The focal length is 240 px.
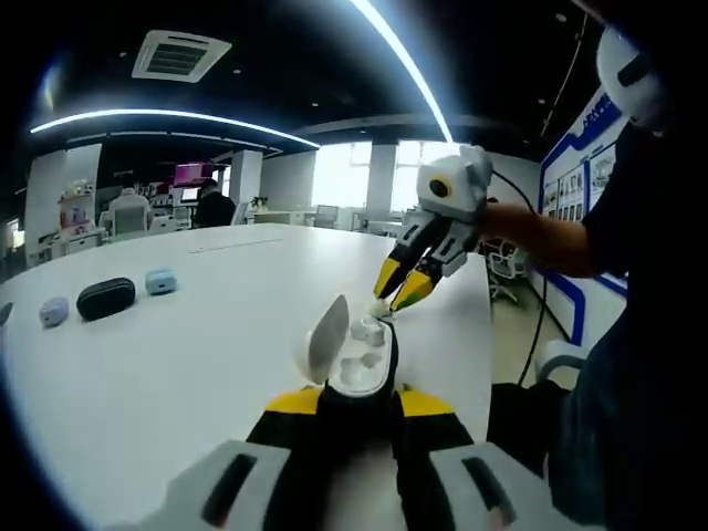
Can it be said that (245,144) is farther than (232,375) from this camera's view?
Yes

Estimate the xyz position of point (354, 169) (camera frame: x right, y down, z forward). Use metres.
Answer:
(-0.105, -2.516, 5.026)

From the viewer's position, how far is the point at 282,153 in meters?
5.740

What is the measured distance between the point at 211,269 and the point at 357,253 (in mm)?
320

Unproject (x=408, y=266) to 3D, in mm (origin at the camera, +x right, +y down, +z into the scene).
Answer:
(55, -13, 257)

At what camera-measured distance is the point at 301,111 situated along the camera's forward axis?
3.411 metres

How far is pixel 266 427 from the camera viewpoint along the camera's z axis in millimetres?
67

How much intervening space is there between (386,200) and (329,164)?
1909 mm

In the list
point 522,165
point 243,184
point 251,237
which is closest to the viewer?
point 251,237

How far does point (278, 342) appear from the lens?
172 millimetres

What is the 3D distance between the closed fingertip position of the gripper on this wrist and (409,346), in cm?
7.5

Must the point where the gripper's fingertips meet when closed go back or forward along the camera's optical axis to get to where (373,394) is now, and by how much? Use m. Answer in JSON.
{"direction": "back", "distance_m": 0.037}

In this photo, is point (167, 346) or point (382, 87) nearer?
point (167, 346)

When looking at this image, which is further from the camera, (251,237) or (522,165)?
(522,165)

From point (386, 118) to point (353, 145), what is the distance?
4.812 ft

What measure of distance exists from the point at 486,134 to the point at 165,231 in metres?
5.354

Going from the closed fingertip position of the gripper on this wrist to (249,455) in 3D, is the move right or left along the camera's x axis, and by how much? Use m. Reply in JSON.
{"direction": "left", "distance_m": 0.031}

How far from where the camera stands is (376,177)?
184.40 inches

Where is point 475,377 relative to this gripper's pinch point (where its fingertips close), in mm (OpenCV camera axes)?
(87, 22, 21)

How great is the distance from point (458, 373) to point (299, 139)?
590.0 centimetres

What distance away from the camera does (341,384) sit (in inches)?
3.59

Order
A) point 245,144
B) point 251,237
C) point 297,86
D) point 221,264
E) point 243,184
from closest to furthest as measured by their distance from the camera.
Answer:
point 221,264 → point 251,237 → point 297,86 → point 245,144 → point 243,184

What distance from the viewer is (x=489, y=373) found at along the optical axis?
0.489ft

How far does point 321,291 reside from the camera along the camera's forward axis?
289 millimetres

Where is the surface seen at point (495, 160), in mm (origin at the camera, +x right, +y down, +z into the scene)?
(2664, -2296, 3593)

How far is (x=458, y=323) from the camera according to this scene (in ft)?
0.759

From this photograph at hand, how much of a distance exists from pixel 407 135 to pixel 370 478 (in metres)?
5.268
